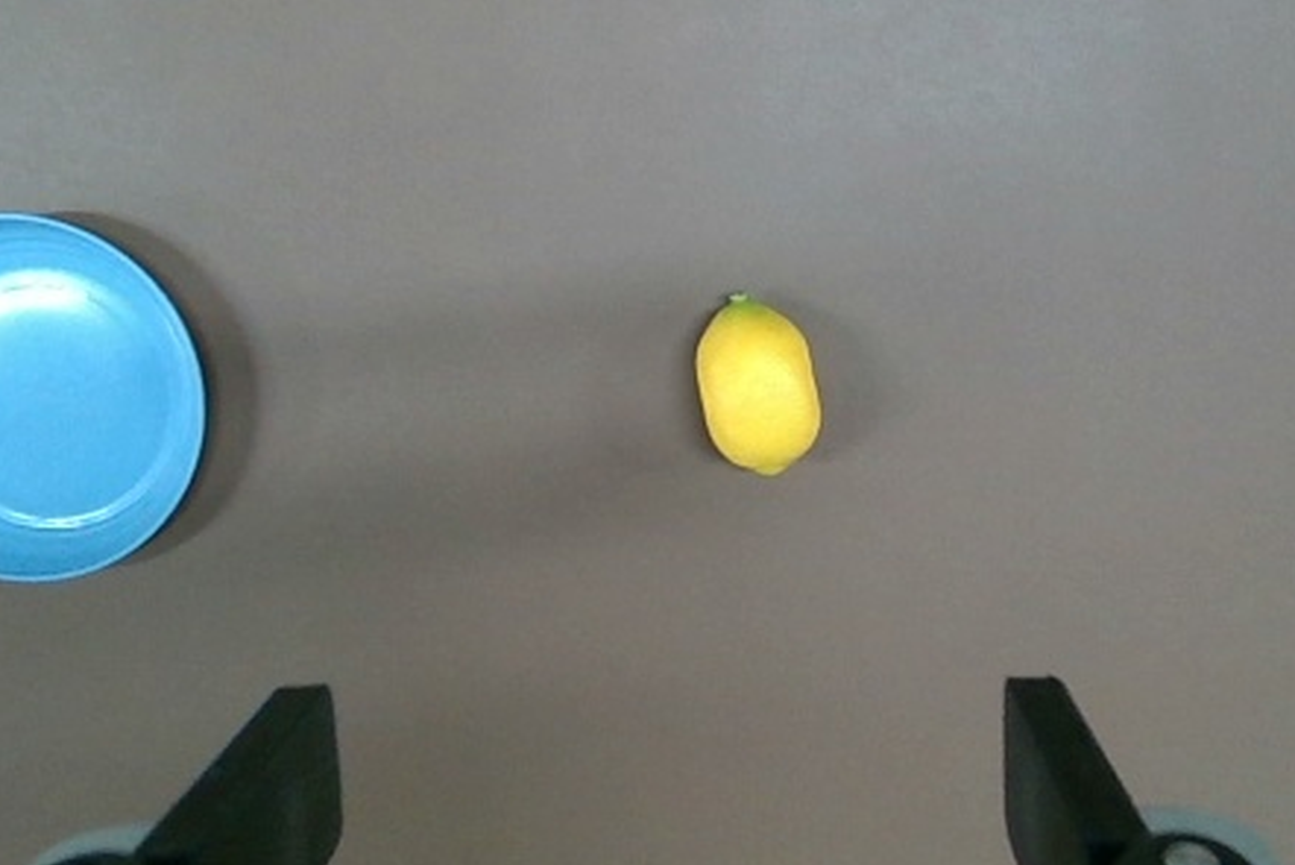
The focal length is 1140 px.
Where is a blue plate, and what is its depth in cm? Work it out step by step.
Position in the image: (16, 373)
Endpoints: (17, 215), (17, 579)
Apparent size = 579 - 215 = 364 px
True size ≈ 19.8 cm
Distance = focal length × true size / apparent size = 1140 × 19.8 / 364 = 62.0 cm
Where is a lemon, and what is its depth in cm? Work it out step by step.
Position in the image: (757, 382)
Endpoints: (739, 293), (775, 474)
Apparent size = √((775 - 739)² + (474 - 293)²) = 185 px
True size ≈ 9.5 cm
Distance = focal length × true size / apparent size = 1140 × 9.5 / 185 = 58.5 cm
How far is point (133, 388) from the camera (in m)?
0.609
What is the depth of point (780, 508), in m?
0.622
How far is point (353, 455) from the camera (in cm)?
62.1
